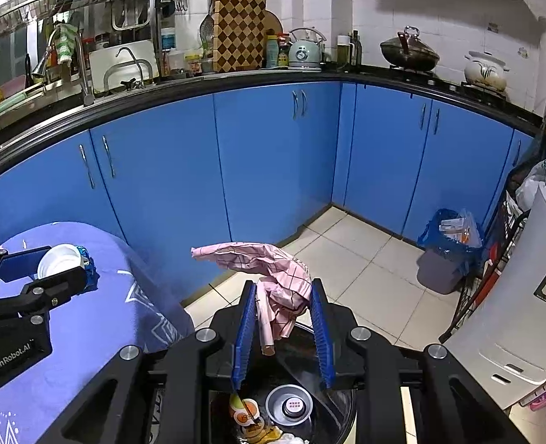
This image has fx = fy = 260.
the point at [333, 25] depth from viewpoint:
1.17 m
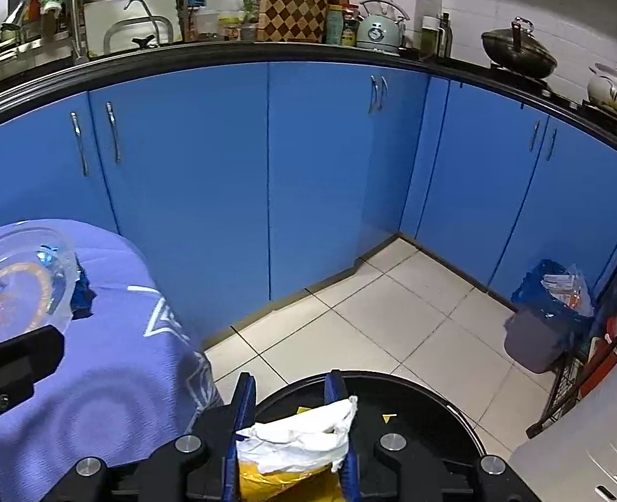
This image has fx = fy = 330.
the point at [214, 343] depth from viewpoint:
0.92 m
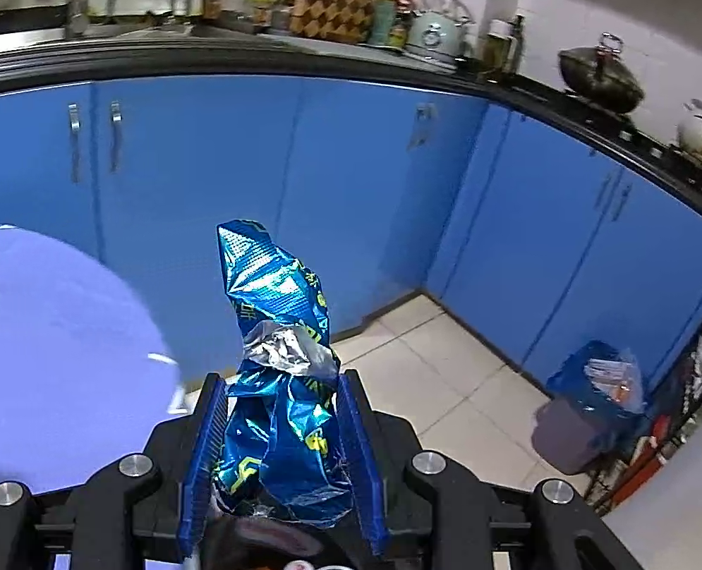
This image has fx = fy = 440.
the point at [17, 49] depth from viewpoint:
0.40 m
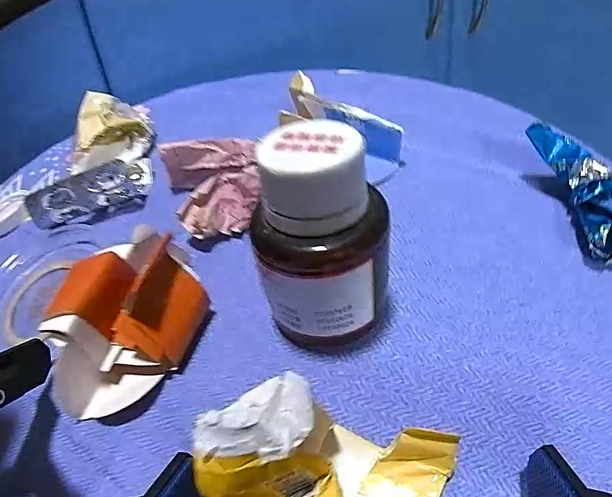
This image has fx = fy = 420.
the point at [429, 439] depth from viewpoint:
0.10 m
